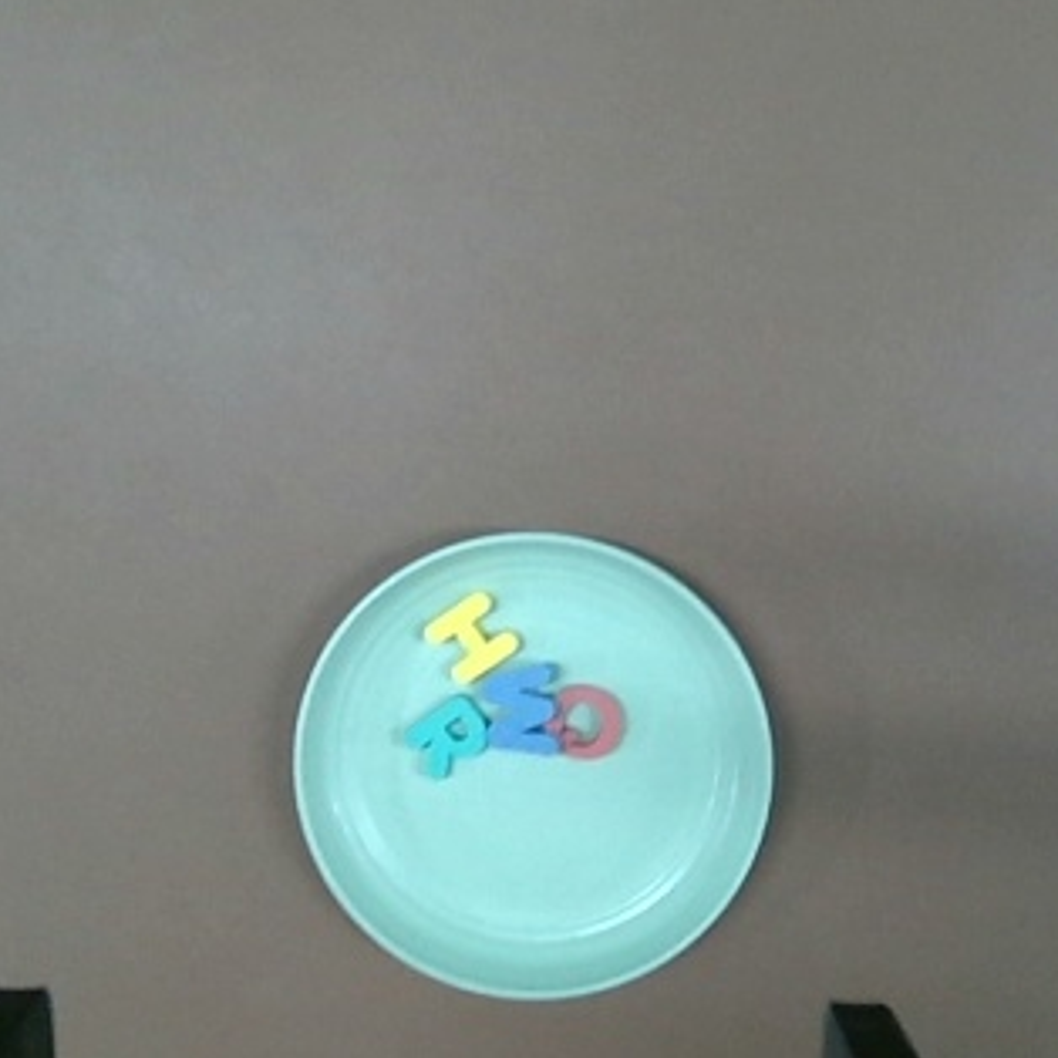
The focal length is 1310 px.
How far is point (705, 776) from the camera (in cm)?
56.0
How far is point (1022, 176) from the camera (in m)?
0.532
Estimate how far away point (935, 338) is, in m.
0.542
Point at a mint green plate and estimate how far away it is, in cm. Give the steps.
Location: (517, 877)
Edges: (294, 764), (769, 764)
Apparent size = 769 - 294 = 475 px
Actual size ~ 19.9 cm
Distance from the camera = focal length * actual size / apparent size = 1310 * 19.9 / 475 = 54.9 cm
